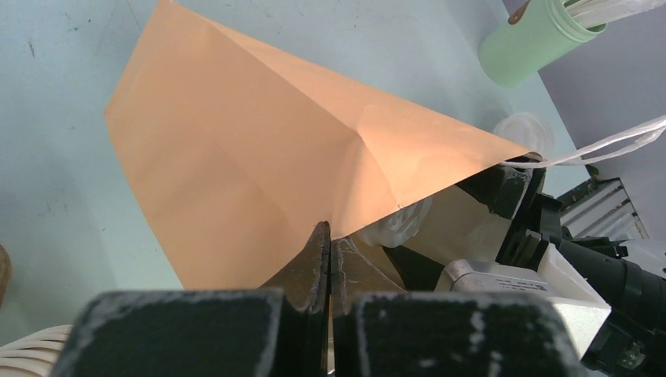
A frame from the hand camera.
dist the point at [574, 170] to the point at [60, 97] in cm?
82.1 centimeters.
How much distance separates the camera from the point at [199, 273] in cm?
19.9 centimeters.
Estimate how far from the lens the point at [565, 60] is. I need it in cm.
68.8 centimeters.
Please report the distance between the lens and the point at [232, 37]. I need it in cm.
19.9 centimeters.
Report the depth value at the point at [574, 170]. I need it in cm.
64.9 centimeters.
